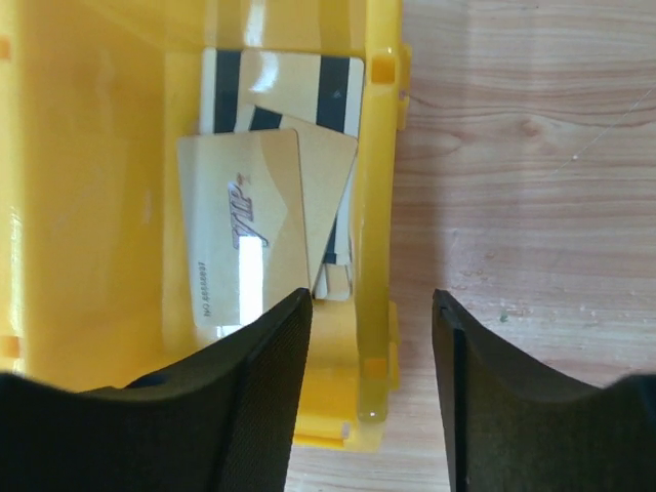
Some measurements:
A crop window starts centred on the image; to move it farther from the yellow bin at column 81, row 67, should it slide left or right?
right
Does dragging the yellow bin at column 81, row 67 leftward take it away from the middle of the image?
yes
